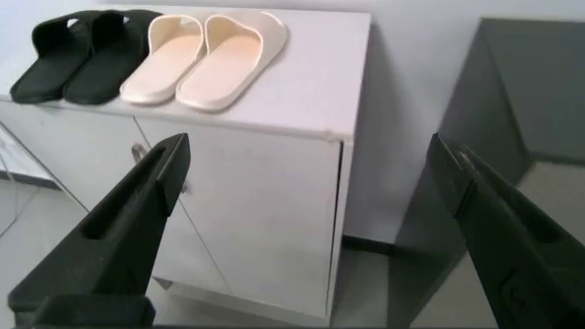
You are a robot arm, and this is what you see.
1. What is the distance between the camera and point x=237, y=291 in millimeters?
861
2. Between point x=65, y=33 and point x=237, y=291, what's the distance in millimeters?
687
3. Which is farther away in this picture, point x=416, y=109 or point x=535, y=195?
point x=416, y=109
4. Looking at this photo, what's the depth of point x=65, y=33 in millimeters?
473
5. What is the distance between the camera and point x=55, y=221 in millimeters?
1112
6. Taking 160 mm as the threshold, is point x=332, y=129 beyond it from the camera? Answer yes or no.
Yes.
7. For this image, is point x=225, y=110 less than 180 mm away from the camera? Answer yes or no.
No.
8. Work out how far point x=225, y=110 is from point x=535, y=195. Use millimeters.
350
